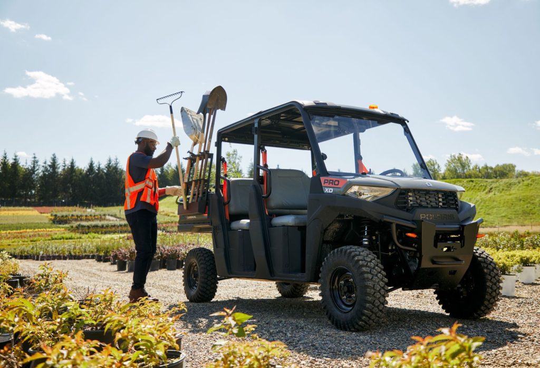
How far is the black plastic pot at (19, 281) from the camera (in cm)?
630.5
